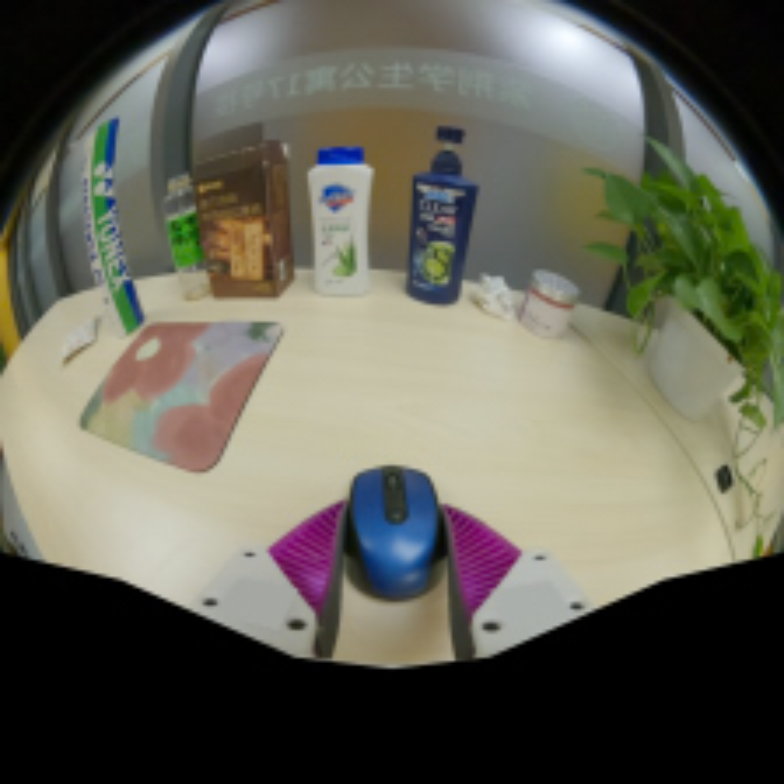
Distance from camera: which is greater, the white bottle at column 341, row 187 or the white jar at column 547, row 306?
The white jar

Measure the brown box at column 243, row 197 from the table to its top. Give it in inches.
8.3 in

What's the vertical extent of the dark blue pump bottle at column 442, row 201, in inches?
7.8 in

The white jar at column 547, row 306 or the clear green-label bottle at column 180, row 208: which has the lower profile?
The white jar

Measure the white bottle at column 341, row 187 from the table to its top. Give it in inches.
7.7 in

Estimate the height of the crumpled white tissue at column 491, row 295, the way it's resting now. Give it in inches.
1.4 in

